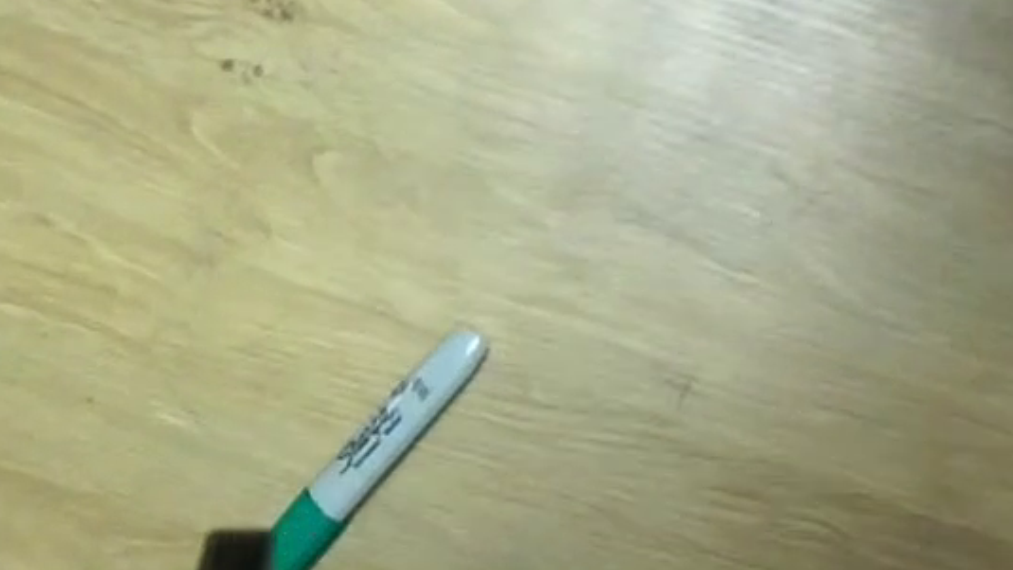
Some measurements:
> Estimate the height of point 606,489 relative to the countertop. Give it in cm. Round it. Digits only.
0
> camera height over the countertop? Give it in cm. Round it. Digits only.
50
